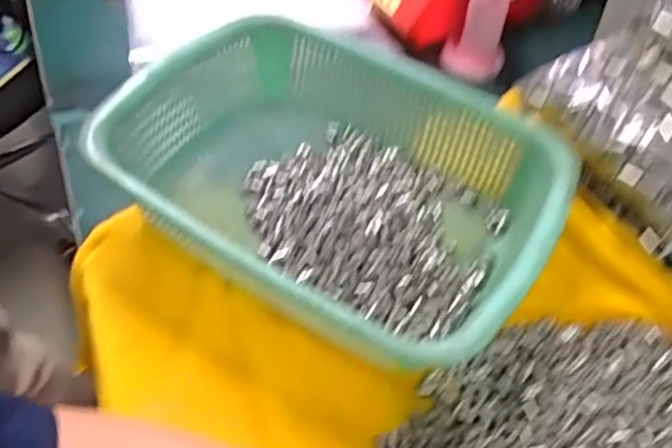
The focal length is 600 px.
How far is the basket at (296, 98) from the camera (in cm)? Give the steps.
Opposite edges: (140, 71), (527, 293)
True size ≈ 31.3 cm
Size in the image = sqrt((527 - 140)^2 + (293 - 71)^2) = 446 px
Distance from the camera = focal length * true size / size in the image = 600 * 31.3 / 446 = 42.1 cm
